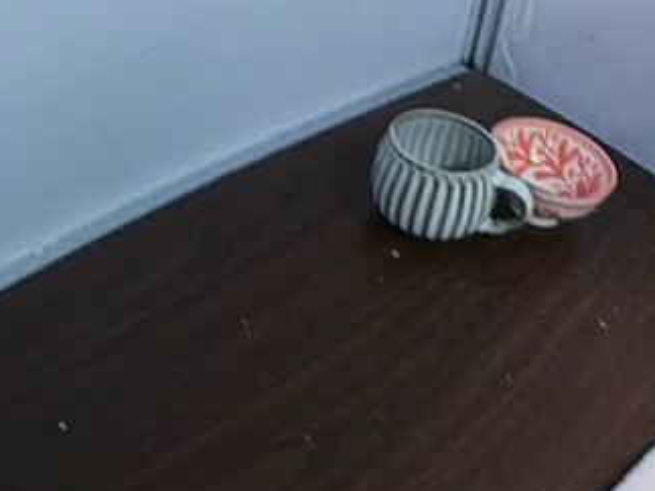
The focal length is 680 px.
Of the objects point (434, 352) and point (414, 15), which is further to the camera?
point (414, 15)

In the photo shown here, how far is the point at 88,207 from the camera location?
1.766ft

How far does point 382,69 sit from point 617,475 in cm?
48.6

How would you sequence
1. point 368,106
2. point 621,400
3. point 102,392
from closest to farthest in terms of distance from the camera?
1. point 102,392
2. point 621,400
3. point 368,106

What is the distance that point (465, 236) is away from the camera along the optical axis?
0.557 m

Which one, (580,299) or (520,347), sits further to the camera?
(580,299)

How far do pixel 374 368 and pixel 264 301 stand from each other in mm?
94

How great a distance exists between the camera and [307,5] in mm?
593

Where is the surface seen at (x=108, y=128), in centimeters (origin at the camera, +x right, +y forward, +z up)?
(-16.9, 51.1, 9.4)

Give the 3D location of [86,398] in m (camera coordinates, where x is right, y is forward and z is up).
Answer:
(-0.155, 0.411, -0.096)

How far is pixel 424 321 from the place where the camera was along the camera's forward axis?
1.590 ft

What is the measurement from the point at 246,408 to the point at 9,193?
0.796 ft

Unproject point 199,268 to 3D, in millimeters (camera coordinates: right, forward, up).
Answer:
(-95, 503, -17)

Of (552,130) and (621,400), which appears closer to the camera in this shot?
(621,400)

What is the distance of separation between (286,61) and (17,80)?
260 millimetres

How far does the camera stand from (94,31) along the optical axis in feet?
1.495

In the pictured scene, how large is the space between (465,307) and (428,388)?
0.272 ft

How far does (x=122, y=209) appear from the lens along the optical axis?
55.1cm

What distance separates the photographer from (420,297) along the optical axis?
501 millimetres

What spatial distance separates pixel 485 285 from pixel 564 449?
5.85 inches

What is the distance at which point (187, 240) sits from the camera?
0.524 metres

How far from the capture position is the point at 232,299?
1.590 feet

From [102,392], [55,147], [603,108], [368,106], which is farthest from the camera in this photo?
[603,108]
